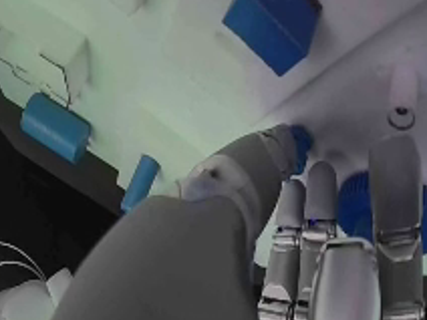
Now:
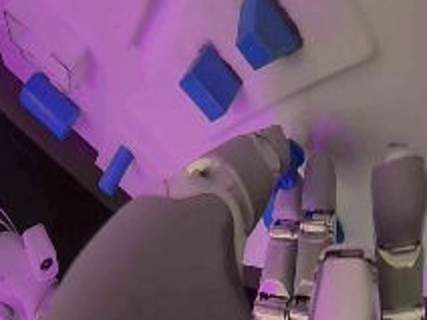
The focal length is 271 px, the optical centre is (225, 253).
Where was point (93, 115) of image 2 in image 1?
[105, 127]
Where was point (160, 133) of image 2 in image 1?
[190, 129]
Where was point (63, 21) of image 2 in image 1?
[49, 11]
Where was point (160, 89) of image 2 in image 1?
[188, 56]
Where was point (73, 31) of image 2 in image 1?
[63, 20]
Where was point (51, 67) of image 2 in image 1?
[45, 76]
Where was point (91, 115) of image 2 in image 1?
[103, 127]
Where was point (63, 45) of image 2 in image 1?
[52, 40]
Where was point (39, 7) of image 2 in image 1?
[18, 2]
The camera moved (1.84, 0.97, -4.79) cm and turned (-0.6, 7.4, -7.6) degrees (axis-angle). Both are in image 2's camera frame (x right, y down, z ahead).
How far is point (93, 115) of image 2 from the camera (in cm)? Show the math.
In image 1: (105, 127)
Lens distortion: too large to triangulate
Depth ≈ 23.7 cm
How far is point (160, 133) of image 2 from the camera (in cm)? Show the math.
In image 1: (190, 129)
Lens distortion: too large to triangulate
Depth ≈ 20.0 cm
